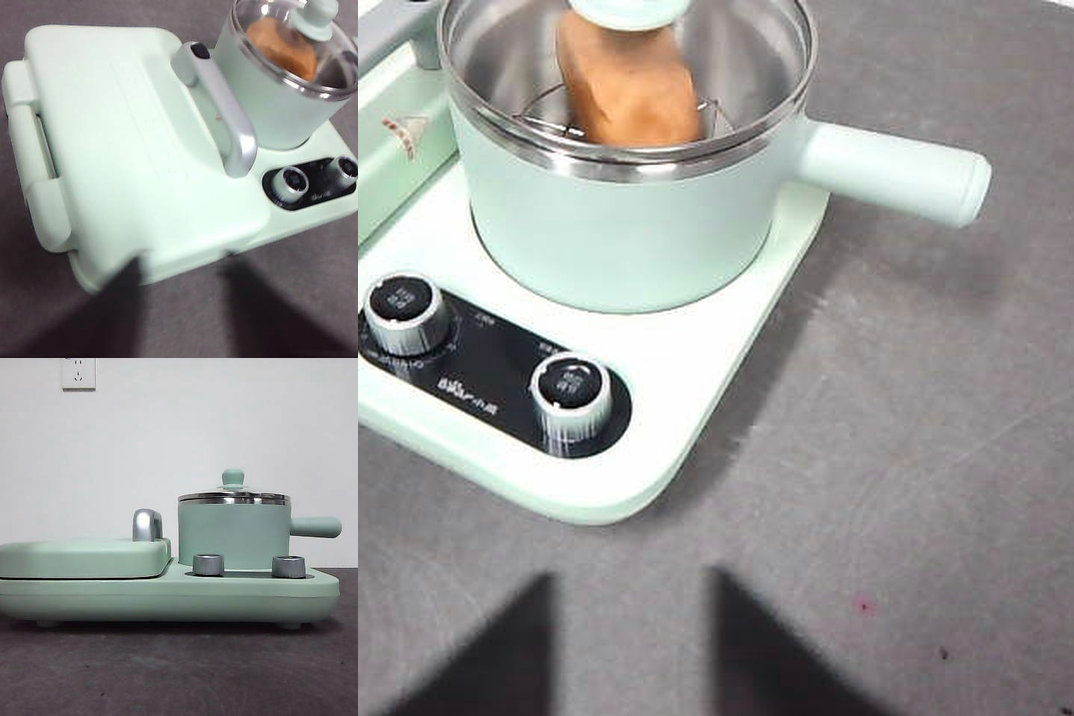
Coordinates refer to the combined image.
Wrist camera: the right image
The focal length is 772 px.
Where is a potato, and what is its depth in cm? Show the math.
Pixel: (627, 90)
Edge pixels: (564, 78), (691, 78)
Size in pixels = 691 − 564 = 127 px
True size ≈ 5.7 cm
Depth = focal length × true size ÷ size in pixels = 772 × 5.7 ÷ 127 = 34.6 cm
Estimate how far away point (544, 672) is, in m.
0.328
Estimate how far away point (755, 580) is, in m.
0.352
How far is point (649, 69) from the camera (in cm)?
32.6
